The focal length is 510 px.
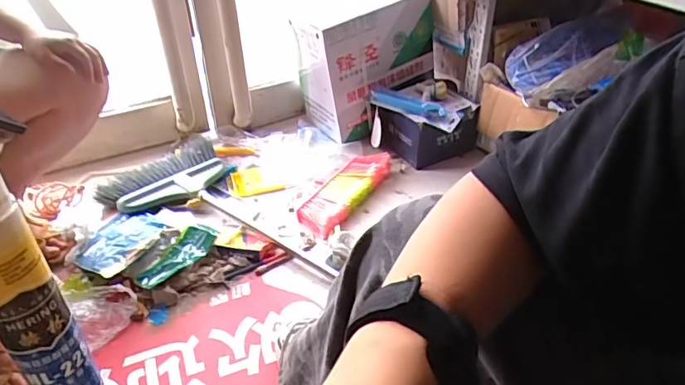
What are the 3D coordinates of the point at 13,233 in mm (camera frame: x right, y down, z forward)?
(-213, 27, 327)

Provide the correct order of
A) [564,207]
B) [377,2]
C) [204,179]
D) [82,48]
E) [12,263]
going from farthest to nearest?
[377,2]
[204,179]
[82,48]
[12,263]
[564,207]

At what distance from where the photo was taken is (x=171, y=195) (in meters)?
1.260

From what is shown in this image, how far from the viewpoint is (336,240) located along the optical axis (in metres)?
1.041

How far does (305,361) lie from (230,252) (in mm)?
547

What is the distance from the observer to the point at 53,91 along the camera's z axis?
972 mm

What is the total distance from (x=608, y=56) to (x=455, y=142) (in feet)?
1.392

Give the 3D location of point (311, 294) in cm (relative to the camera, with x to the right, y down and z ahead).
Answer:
(-6.3, 20.8, 102.6)

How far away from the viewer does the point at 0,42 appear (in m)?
0.980

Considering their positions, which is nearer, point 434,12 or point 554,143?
point 554,143

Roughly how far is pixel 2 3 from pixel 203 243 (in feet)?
2.616

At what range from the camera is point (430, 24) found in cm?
142.5

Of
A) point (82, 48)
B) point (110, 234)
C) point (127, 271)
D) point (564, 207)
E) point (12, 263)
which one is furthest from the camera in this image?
point (110, 234)

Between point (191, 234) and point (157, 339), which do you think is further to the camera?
point (191, 234)

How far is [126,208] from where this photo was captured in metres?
1.227

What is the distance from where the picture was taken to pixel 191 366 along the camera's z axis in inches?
34.89

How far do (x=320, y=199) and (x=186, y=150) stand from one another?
459 mm

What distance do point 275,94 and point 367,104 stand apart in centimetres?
34.4

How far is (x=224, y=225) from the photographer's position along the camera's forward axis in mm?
1221

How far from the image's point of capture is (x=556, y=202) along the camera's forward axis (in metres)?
0.266

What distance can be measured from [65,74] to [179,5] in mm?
534

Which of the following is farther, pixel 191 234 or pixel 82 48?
pixel 191 234

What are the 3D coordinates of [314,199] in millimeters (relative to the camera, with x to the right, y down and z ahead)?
(-67, 17, 1216)
